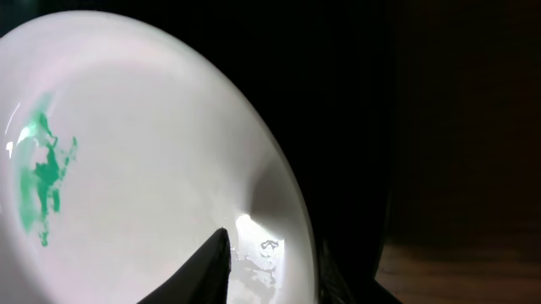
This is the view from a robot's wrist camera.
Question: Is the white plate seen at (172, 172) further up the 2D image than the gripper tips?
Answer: yes

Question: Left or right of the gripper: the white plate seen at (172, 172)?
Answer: left

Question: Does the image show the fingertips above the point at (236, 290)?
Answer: yes

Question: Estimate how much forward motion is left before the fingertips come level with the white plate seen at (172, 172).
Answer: approximately 3.3cm

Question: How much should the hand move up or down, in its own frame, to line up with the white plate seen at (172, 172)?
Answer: up by 1.2cm

